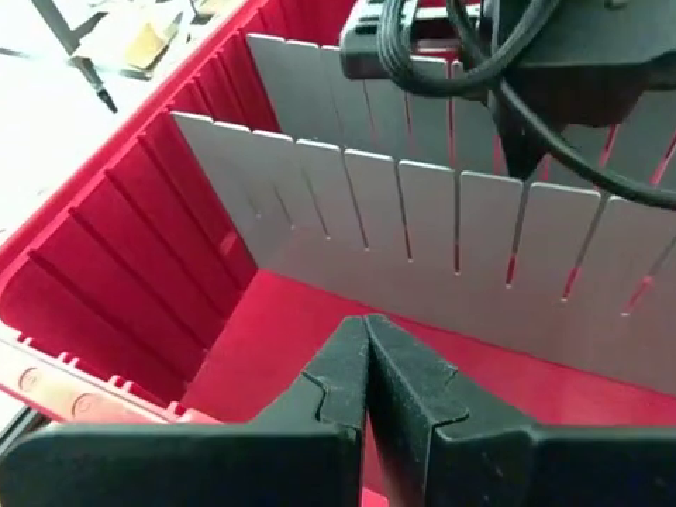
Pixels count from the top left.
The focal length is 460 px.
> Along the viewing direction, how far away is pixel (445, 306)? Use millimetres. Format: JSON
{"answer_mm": 332}
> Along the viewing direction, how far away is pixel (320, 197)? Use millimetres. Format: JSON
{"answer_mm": 293}
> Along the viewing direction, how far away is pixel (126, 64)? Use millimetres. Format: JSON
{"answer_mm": 1786}
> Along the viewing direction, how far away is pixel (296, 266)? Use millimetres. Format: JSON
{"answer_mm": 385}
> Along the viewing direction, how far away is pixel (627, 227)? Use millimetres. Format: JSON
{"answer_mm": 212}
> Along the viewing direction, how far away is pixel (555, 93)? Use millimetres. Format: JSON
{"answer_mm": 154}
